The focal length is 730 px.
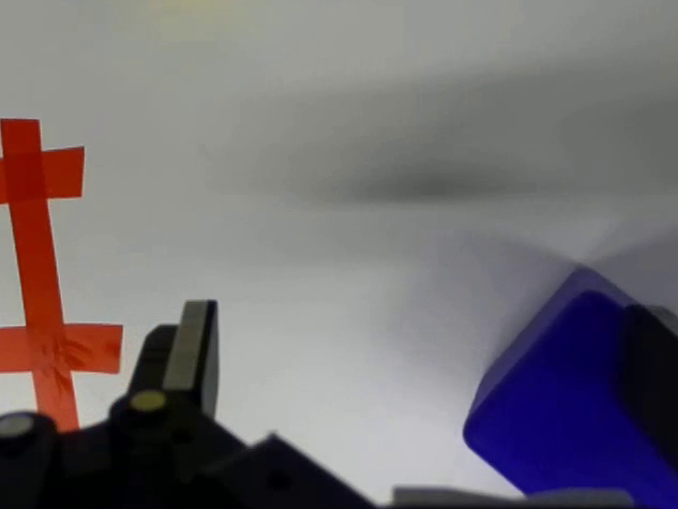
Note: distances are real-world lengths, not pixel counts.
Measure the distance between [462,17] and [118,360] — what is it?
6.62 inches

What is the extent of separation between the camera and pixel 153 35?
25.1 centimetres

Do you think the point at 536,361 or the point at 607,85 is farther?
the point at 607,85

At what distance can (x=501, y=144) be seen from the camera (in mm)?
223

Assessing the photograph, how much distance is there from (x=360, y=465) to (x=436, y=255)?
75mm

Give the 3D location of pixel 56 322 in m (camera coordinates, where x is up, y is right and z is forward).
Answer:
(-0.026, -0.109, 0.273)

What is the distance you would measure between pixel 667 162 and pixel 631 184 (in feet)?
0.036

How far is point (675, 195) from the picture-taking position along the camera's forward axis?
21.3 centimetres

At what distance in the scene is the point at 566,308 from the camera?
0.177 m

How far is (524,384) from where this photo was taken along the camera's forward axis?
17.9cm

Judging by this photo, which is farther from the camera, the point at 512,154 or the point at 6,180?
the point at 6,180

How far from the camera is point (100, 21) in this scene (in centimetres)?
25.6

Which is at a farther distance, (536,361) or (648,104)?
(648,104)

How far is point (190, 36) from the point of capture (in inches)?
9.73

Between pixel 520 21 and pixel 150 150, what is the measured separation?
12.9cm

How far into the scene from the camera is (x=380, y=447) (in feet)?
0.797

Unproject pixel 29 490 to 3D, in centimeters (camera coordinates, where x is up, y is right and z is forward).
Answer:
(-3.0, -3.9, 9.0)

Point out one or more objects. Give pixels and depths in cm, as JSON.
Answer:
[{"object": "blue cube", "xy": [567, 399], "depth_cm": 17.6}, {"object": "red tape square", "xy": [26, 175], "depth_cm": 27.1}]
